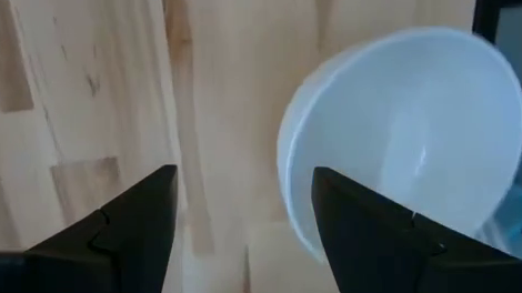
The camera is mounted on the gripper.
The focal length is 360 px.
Robot, how far forward along the tool axis is the white bowl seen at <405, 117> from your fingertips?

147 mm

How far is the white bowl displaced sideways from the gripper fingers?

Right 124 mm

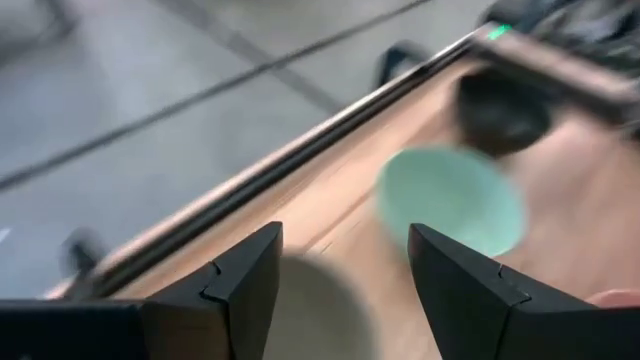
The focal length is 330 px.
Robot, how far forward along the tool axis is the mint green bowl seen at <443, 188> from your fingertips?

277 mm

How far is the mint green bowl displaced sideways from the gripper fingers?

Right 139 mm

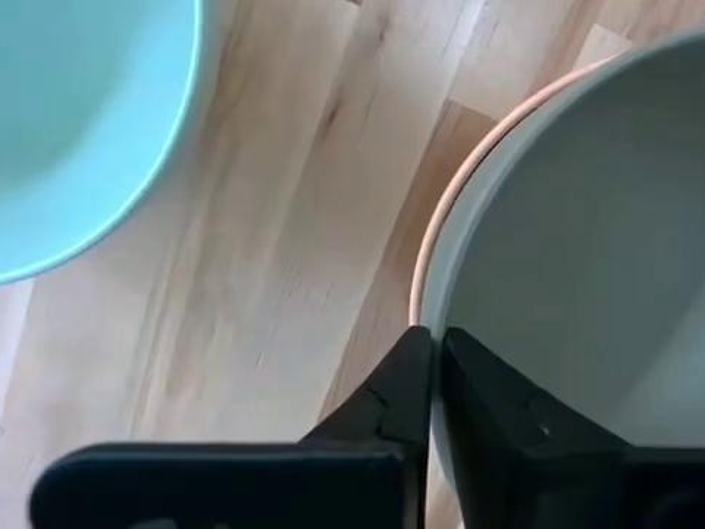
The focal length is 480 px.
Robot, how far forward along the tool axis is the top bowl seen at <62, 78> from your fingertips?

101 mm

How far is the top bowl seen at <62, 78> displaced sideways from the gripper fingers?

Left 143 mm

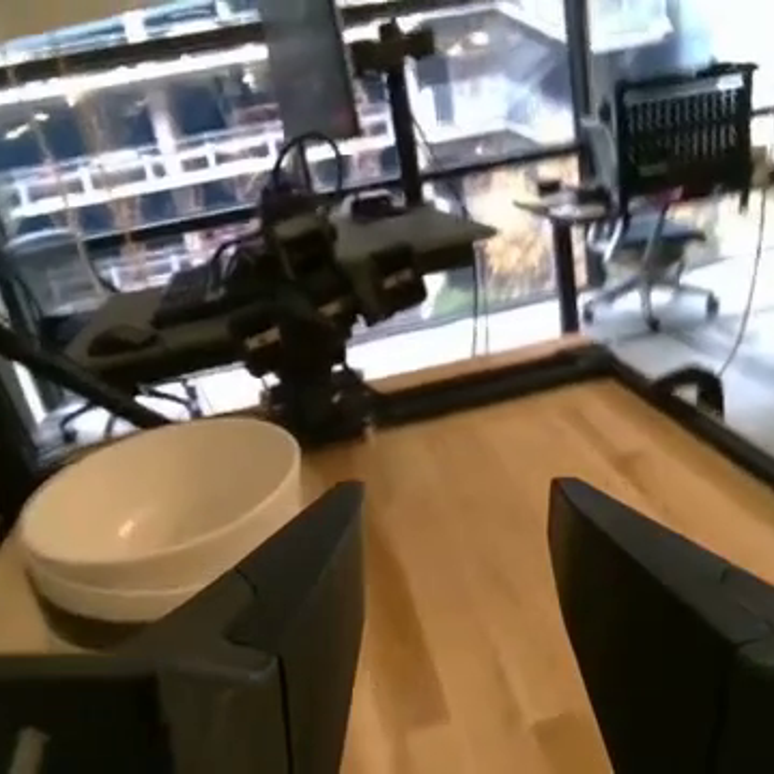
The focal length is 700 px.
Robot, how far forward along the tool axis is the top white bowl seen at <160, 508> from your fingertips?

283 mm

How far is the top white bowl displaced sideways from the gripper fingers?

Left 160 mm

